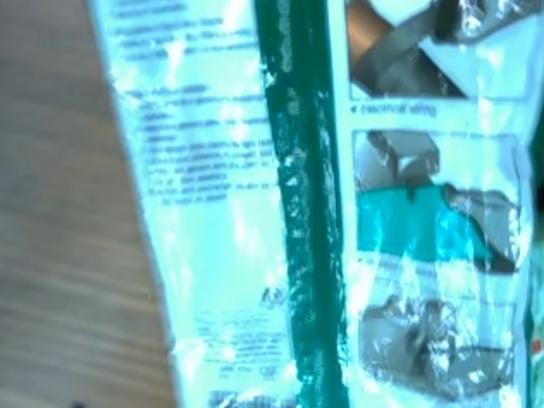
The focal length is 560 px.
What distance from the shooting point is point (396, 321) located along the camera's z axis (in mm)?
152

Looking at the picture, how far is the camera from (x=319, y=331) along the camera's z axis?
0.16 meters

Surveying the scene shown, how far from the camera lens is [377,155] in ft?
0.48

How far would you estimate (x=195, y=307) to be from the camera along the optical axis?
0.17 m

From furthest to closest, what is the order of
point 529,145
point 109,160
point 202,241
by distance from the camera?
point 109,160 → point 202,241 → point 529,145

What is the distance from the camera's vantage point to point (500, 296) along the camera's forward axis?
145mm

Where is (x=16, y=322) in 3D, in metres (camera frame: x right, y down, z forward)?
(-0.111, 0.052, 0.247)

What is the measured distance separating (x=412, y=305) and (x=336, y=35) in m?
0.07

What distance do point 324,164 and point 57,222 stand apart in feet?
0.40

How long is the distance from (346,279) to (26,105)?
13.0 centimetres

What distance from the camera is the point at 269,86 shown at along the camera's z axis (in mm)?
146

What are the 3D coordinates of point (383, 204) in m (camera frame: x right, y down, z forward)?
(0.030, 0.000, 0.147)

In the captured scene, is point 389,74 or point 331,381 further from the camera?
point 331,381

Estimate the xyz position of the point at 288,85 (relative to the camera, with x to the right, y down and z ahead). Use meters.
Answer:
(0.004, -0.030, 0.146)

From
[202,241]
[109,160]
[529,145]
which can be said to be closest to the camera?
[529,145]

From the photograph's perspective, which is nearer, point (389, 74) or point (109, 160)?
point (389, 74)

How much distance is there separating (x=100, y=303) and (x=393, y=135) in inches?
5.81

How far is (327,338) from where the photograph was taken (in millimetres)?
159

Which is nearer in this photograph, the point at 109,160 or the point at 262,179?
the point at 262,179

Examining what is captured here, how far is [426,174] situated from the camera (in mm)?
143

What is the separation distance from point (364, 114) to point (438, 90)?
0.02m

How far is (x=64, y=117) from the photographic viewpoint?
0.20m
